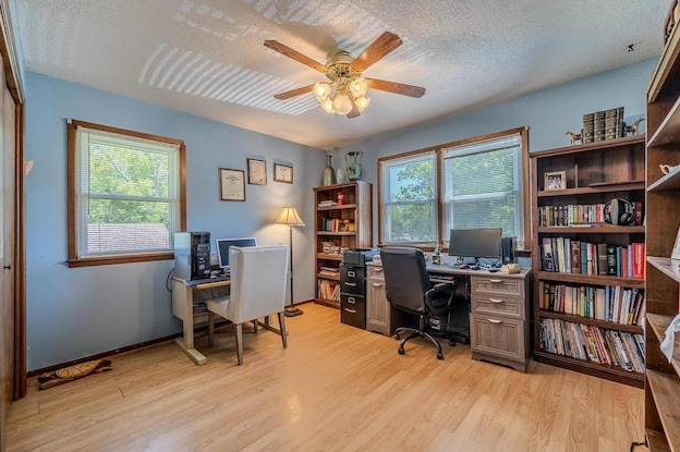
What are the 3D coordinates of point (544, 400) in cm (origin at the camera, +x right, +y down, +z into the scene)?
(135, 115, 193)

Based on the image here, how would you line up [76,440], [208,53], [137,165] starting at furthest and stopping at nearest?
[137,165] → [208,53] → [76,440]

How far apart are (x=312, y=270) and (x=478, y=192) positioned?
8.48ft

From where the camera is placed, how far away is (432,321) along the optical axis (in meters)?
3.24

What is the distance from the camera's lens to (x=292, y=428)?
1.71 m

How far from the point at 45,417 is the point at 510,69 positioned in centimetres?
402

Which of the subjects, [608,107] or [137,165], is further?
[137,165]

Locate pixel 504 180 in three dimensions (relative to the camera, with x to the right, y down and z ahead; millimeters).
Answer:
(1653, -461, 2954)

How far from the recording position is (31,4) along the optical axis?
1.65 metres

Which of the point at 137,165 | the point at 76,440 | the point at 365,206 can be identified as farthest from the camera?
the point at 365,206

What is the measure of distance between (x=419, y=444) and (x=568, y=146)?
2439mm

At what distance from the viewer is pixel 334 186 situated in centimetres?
413

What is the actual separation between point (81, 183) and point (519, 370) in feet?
13.0

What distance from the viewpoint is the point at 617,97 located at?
7.71 feet

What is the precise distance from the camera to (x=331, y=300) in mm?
4242

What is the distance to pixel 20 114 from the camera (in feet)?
6.87

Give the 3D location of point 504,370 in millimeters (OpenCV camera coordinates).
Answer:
(1305, 1152, 2335)

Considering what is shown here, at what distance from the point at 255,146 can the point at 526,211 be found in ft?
10.4

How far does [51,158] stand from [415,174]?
3.53 meters

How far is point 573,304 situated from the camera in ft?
7.74

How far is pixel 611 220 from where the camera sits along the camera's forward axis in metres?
2.15

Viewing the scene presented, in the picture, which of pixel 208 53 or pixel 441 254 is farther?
pixel 441 254

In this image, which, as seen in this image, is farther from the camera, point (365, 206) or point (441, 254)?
point (365, 206)
